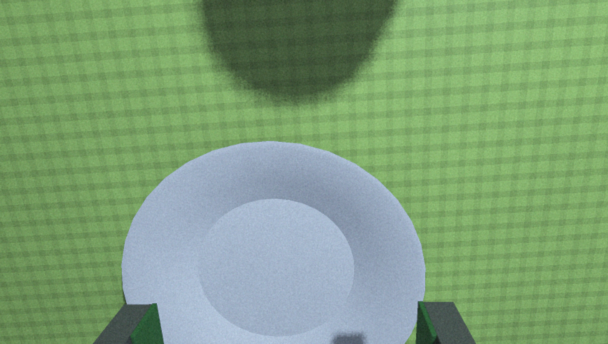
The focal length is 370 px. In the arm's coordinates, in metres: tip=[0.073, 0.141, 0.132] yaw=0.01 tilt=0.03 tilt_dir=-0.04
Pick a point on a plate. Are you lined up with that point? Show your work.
Plate: at (274, 250)
Where the gripper would land: (292, 246)
Gap right in the image ~ -0.009 m
Gap up in the image ~ -0.002 m
Image right, in the arm's axes = (cos(yaw), sin(yaw)) = (cos(0.01), sin(0.01)) = (1.000, 0.010)
Image up, in the arm's axes = (-sin(yaw), cos(yaw)) = (-0.010, 1.000)
Move = gap right * image right + gap up * image up = -0.009 * (1.000, 0.010) + (-0.002) * (-0.010, 1.000) = (-0.009, -0.002) m
Goal = tip + move = (0.073, 0.141) + (-0.009, -0.002) = (0.064, 0.139) m
Length of the move = sqrt((-0.009)**2 + (-0.002)**2) = 0.009 m
Lined up (within 0.02 m)? 0.009 < 0.02, so yes
